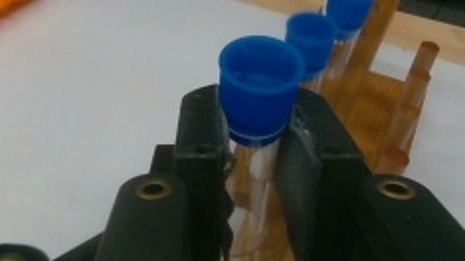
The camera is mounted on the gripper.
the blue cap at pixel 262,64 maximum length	2.2 cm
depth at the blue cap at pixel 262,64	8.8 cm
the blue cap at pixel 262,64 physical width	1.4 cm
